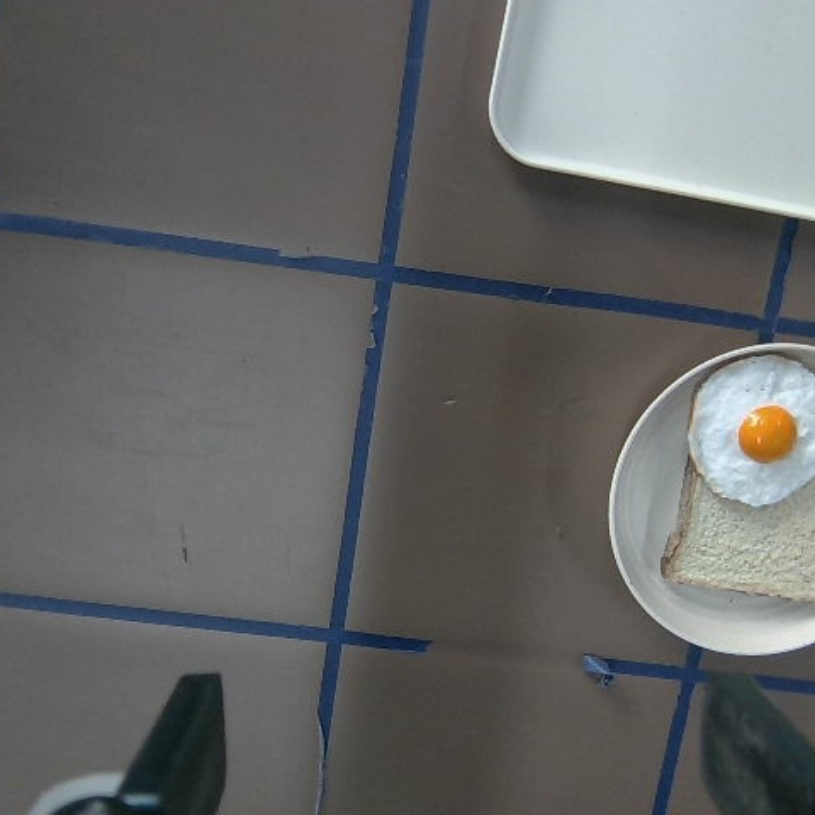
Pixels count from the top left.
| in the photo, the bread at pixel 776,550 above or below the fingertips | above |
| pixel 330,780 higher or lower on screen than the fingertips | lower |
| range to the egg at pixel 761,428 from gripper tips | 368 mm |
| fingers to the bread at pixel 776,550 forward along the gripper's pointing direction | 329 mm |
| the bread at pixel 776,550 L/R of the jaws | right |
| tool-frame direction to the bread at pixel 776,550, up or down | down |
